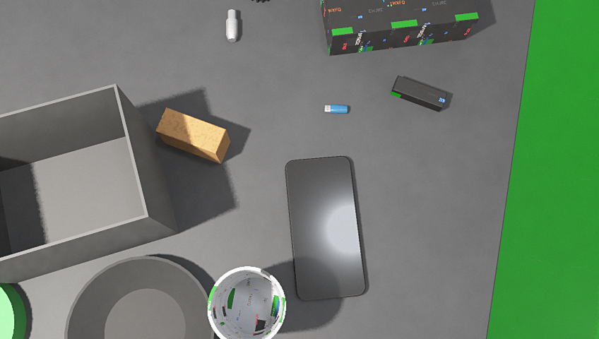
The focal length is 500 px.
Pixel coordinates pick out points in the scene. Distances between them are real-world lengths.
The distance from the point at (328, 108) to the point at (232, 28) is 0.15 m.
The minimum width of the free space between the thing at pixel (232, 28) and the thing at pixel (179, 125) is 0.11 m.
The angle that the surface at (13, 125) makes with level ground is 90°.
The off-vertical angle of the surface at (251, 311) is 90°.
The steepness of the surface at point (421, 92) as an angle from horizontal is 0°.
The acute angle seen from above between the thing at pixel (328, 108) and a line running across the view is 2°.
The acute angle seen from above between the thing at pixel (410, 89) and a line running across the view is 21°.
